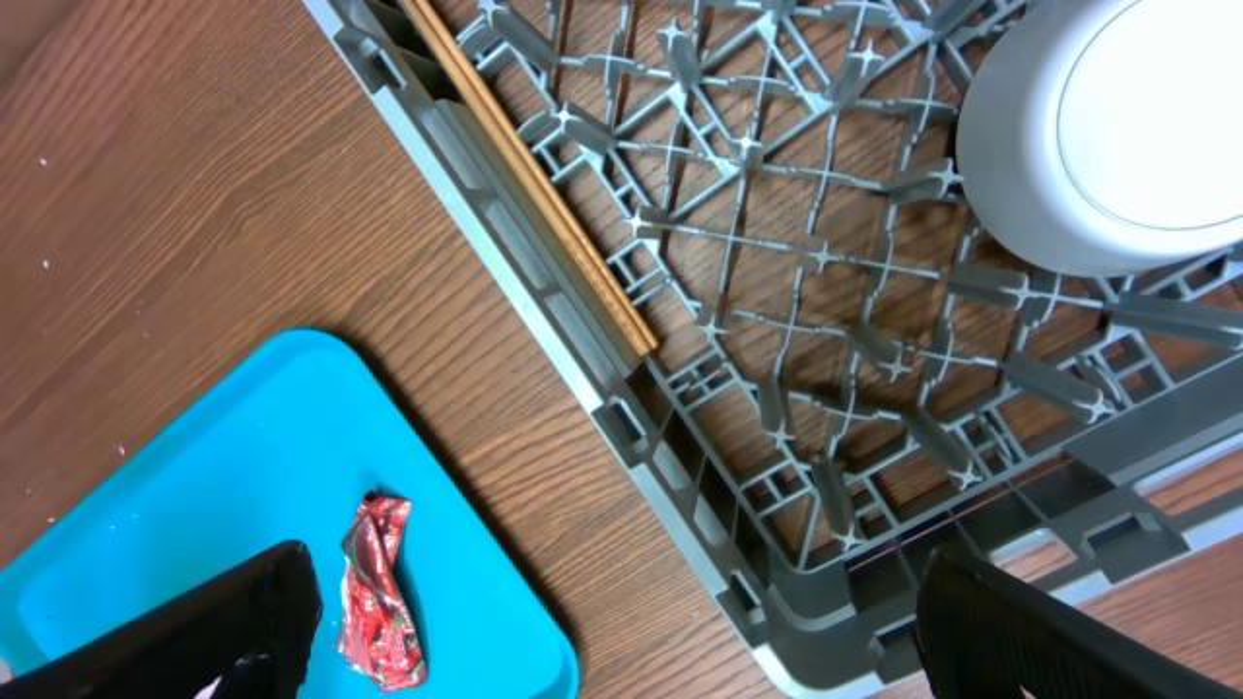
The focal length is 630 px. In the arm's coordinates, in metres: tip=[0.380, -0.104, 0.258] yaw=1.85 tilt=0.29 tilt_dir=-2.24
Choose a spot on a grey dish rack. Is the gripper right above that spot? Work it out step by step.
Grey dish rack: pixel (812, 599)
Where the gripper would land: (701, 321)
Gap right in the image ≈ 0.062 m
Gap up in the image ≈ -0.134 m
Image right, in the arm's axes = (cos(yaw), sin(yaw)) = (cos(1.85), sin(1.85)) = (-0.276, 0.961)
Image up, in the arm's axes = (-sin(yaw), cos(yaw)) = (-0.961, -0.276)
Move = gap right × image right + gap up × image up = 0.062 × (-0.276, 0.961) + (-0.134) × (-0.961, -0.276) = (0.112, 0.097) m
Target = tip + move = (0.380, -0.104) + (0.112, 0.097) = (0.492, -0.007) m
Distance to move = √(0.112² + 0.097²) = 0.148 m
Lined up (within 0.02 m)? 0.148 ≥ 0.02, so no
